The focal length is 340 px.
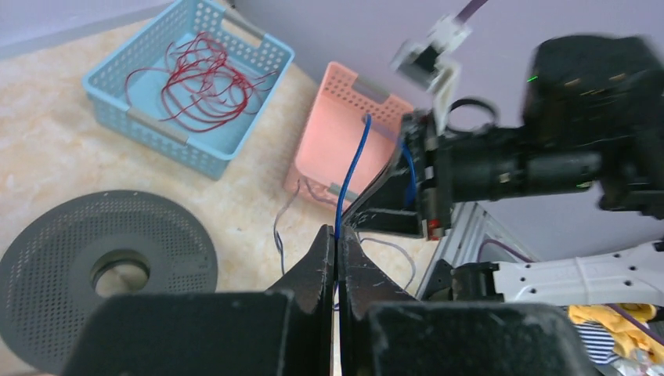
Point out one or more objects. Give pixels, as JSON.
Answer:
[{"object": "cable", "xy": [351, 168]}]

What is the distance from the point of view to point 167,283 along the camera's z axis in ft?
1.228

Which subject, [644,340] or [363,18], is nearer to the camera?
[363,18]

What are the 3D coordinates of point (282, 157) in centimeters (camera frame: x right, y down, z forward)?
(-10.0, -5.6, 61.4)

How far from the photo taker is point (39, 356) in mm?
300

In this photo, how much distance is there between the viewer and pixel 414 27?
2.115 feet

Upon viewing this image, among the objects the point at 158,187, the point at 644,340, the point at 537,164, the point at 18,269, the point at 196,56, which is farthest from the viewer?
the point at 644,340

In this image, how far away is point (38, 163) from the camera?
0.430m

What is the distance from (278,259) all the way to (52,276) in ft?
0.885

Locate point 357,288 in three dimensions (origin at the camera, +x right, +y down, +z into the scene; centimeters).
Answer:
(0.5, 2.3, 7.9)

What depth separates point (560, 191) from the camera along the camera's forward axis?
0.847 ft

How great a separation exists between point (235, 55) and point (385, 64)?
0.308 metres

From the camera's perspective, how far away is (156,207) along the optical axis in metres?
0.407

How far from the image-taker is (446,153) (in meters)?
0.252

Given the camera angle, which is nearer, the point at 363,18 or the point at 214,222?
the point at 214,222

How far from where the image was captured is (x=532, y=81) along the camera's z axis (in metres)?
0.211

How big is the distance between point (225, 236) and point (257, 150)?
172mm

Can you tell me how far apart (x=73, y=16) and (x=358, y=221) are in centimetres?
58.7
